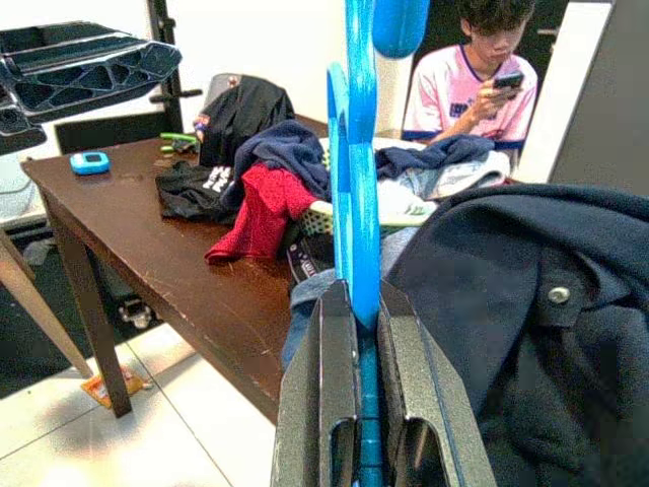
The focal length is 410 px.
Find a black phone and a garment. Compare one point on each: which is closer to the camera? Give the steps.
Black phone: at (510, 78), depth ≈ 101.9 cm
Garment: at (278, 198), depth ≈ 49.2 cm
Compare the depths: 49.2 < 101.9
Answer: garment
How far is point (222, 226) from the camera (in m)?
0.611
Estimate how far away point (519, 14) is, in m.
1.041
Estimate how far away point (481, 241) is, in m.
0.237
